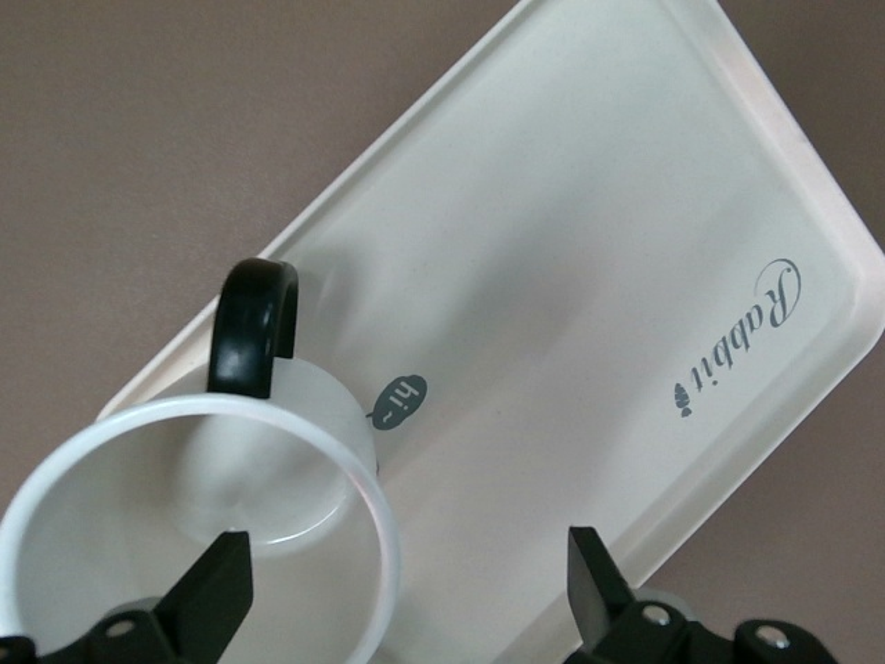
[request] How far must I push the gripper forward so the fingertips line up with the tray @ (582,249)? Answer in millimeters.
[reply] 77 mm
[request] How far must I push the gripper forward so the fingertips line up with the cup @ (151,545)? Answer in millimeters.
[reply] 21 mm
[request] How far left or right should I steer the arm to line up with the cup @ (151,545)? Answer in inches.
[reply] 3.7 in left
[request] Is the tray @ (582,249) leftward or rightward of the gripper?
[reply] right
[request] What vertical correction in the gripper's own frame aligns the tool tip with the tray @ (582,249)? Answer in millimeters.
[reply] 94 mm up
